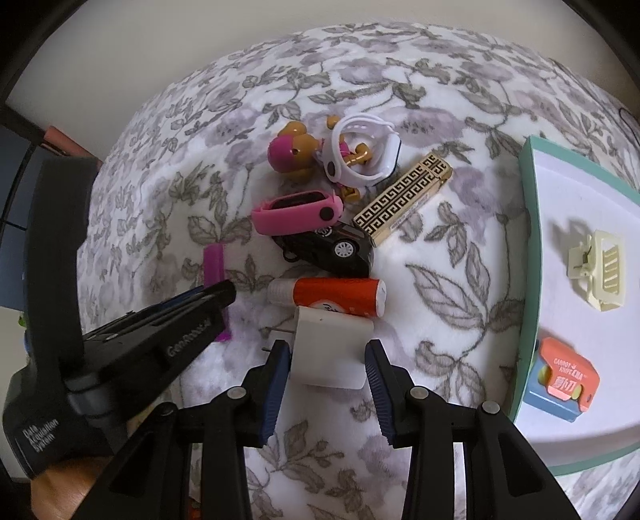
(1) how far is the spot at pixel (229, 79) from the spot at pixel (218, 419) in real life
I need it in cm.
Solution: approx 44.8 cm
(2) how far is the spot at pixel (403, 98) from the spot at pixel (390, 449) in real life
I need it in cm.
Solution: approx 28.6 cm
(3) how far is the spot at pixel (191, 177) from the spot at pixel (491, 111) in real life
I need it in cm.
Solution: approx 31.9 cm
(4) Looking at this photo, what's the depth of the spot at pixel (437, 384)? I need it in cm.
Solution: 13.0 cm from the camera.
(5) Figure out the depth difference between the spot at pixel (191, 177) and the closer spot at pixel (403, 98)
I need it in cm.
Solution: Around 5.7 cm deeper.
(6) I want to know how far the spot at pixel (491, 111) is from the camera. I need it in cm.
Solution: About 14.6 cm from the camera.
